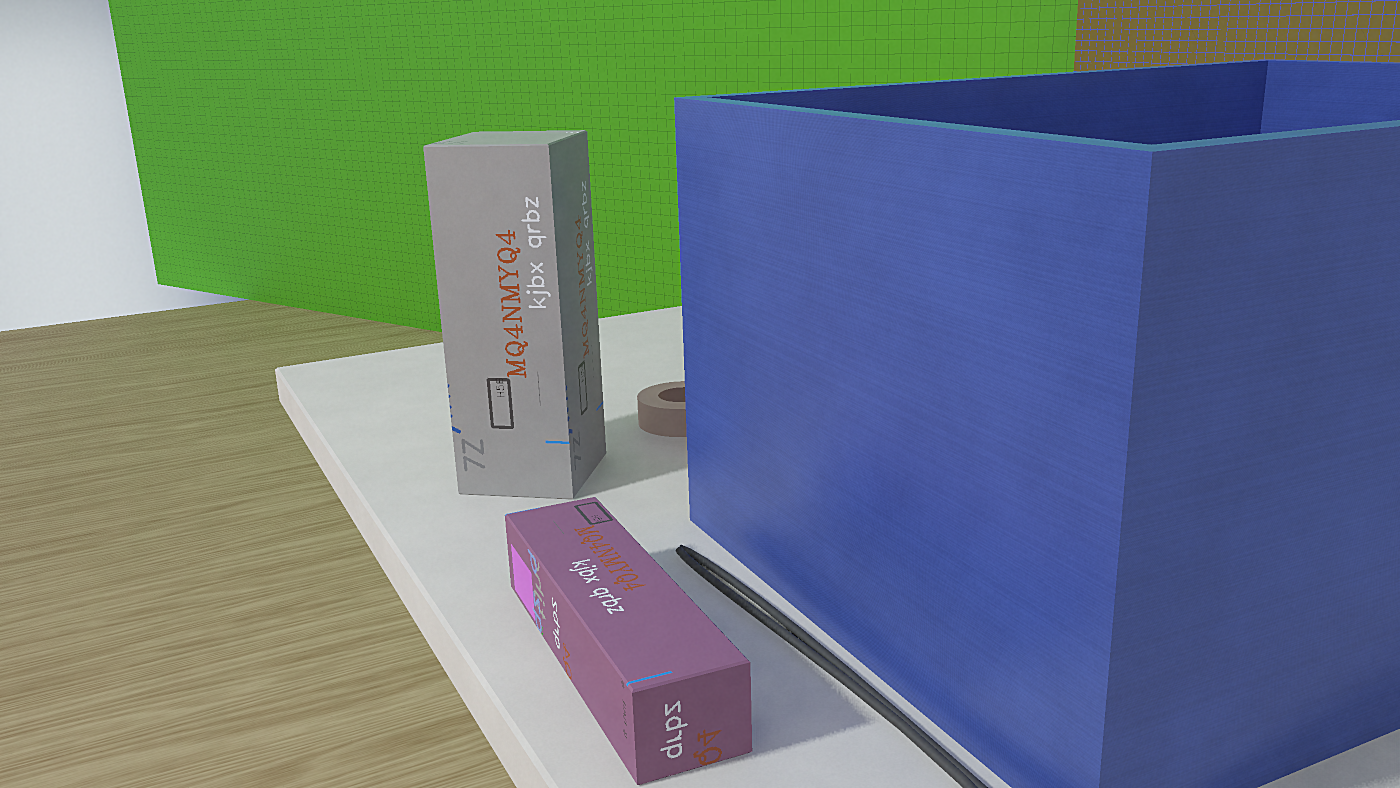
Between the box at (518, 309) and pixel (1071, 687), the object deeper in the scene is the box at (518, 309).
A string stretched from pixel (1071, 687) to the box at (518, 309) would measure 36.7 cm.
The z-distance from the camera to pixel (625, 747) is 42.2 cm.
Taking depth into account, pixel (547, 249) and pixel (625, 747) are 28.9 cm apart.
